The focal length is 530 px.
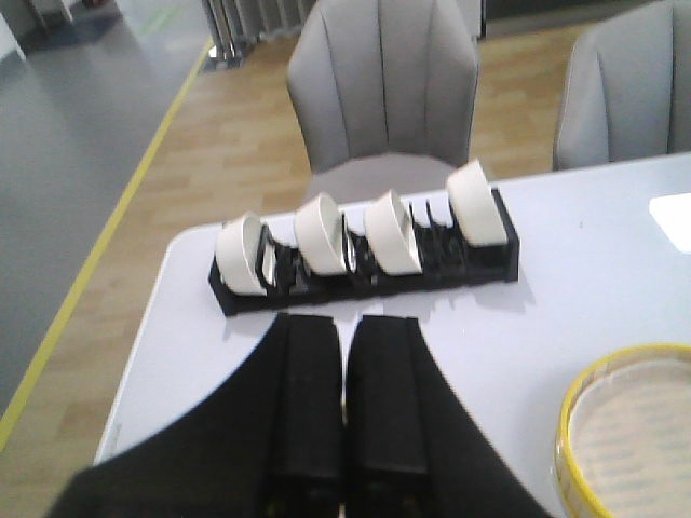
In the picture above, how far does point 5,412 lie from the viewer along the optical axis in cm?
167.1

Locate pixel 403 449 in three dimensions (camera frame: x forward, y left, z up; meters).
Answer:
(0.075, -0.008, -0.030)

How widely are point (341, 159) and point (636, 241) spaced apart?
97.1cm

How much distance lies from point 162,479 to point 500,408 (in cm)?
56.9

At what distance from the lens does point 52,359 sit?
183.7 cm

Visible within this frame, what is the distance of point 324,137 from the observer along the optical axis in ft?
4.95

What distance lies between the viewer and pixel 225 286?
712 mm

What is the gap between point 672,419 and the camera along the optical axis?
1.653 ft

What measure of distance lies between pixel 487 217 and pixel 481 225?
1.2 cm

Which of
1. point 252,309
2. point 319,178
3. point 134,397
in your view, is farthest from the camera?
point 319,178

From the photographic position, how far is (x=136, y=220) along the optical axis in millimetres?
2461

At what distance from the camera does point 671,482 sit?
46.1cm

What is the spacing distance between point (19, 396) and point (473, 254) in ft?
5.50

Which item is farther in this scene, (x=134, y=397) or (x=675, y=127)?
(x=675, y=127)

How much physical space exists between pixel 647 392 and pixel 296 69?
3.704 ft

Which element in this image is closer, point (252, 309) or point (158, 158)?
point (252, 309)

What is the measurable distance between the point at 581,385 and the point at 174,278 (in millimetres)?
588

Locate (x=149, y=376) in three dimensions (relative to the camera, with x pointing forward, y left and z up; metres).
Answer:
(0.684, 0.253, -0.181)

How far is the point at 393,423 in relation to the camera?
80mm

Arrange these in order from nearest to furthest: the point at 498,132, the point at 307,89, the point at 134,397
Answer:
the point at 134,397, the point at 307,89, the point at 498,132

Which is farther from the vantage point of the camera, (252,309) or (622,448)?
(252,309)

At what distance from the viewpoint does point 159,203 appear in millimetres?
2551

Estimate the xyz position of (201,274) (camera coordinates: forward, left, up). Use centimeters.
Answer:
(82.1, 22.5, -6.1)
